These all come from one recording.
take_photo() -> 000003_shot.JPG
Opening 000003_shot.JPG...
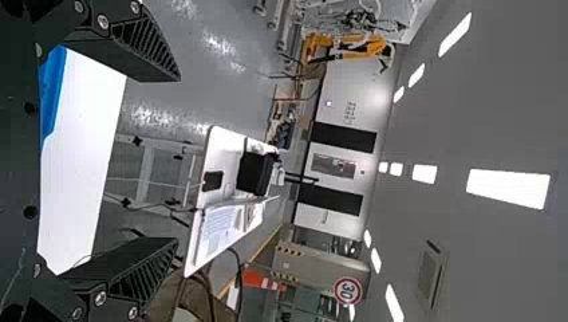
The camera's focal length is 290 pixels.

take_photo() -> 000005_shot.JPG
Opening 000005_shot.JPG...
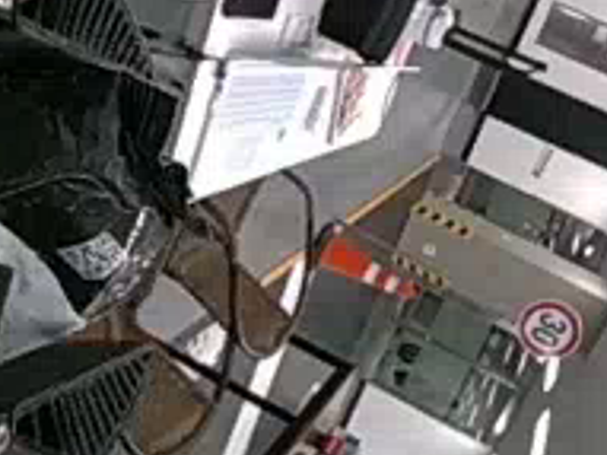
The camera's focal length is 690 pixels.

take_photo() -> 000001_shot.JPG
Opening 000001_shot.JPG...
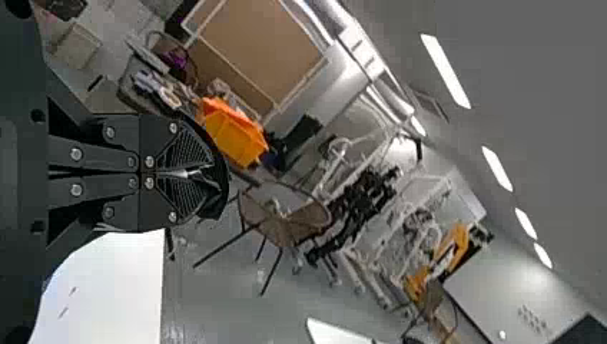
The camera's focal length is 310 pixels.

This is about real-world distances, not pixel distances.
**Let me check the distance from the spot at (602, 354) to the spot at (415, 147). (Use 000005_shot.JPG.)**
9.6 ft

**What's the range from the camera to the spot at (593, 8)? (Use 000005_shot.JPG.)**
29.2 ft

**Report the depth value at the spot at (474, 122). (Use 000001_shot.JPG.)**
14.7 ft

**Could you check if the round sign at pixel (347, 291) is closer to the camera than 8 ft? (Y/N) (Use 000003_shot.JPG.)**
N

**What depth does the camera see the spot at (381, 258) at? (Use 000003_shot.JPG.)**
21.9 ft

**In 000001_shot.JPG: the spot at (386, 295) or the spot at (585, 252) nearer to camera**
The spot at (386, 295)

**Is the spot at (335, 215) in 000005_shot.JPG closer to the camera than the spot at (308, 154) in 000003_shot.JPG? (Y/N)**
Y

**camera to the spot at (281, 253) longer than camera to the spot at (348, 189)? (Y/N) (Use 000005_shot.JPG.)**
N

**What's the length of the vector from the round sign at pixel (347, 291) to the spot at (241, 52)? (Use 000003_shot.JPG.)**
12.6 ft

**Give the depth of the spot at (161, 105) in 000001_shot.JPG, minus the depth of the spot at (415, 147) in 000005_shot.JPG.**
-19.5 ft

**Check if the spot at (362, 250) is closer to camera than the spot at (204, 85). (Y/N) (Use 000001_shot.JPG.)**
N

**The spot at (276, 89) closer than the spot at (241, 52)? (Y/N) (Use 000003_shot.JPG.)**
N

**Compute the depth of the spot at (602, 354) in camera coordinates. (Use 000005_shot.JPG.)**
22.5 ft

